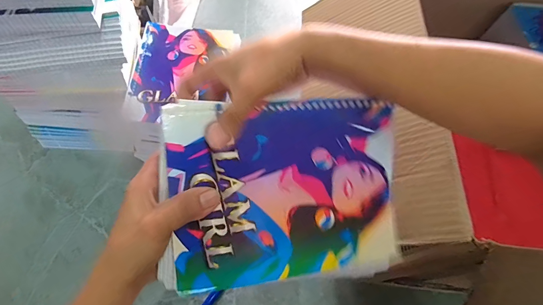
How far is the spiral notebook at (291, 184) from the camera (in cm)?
26.4
